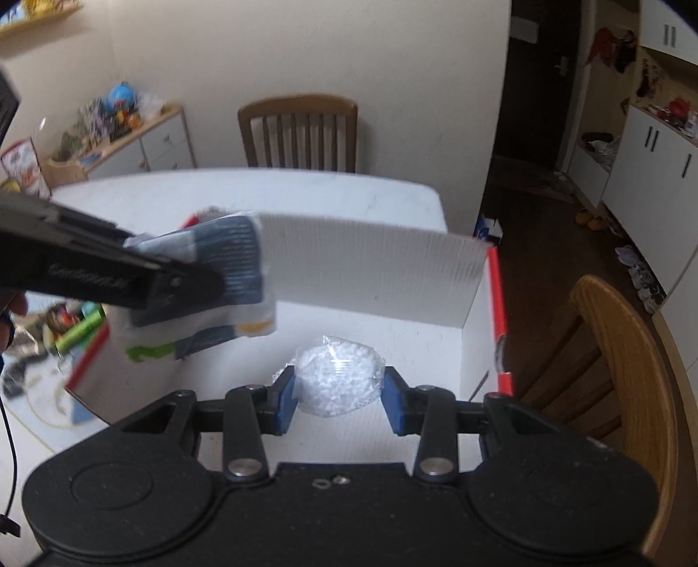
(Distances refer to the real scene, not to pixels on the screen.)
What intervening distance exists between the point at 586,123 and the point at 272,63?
256.9 cm

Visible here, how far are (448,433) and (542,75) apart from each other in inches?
119.92

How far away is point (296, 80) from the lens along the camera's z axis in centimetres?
101.7

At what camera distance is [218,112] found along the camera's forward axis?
113.8 centimetres

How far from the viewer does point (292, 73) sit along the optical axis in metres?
0.997

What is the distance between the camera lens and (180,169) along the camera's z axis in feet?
4.050

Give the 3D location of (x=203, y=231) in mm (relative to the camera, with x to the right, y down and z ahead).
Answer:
(-83, -40, 178)

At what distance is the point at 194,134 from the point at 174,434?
152.4cm

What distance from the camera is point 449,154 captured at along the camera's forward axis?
1.149m

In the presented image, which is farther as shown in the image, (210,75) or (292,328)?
(210,75)

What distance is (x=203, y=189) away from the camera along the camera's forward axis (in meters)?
0.565

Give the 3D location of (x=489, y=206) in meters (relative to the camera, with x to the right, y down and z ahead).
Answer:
(0.968, -0.603, 1.940)

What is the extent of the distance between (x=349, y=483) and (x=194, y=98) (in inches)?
59.20

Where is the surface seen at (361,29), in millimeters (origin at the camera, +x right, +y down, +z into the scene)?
(64, -935, 841)

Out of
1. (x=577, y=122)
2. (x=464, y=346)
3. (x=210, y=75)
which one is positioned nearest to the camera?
(x=464, y=346)

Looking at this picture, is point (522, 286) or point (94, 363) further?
point (522, 286)

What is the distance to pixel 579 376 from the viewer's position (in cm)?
38.5

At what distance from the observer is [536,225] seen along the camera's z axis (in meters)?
1.809

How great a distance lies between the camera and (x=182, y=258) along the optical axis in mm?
168

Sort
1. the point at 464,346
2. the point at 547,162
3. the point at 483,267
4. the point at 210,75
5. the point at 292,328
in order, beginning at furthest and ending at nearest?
the point at 547,162
the point at 210,75
the point at 292,328
the point at 464,346
the point at 483,267

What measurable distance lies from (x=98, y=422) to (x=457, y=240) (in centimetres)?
39.0

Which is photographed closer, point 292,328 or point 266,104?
point 292,328

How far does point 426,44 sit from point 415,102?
23.7 centimetres
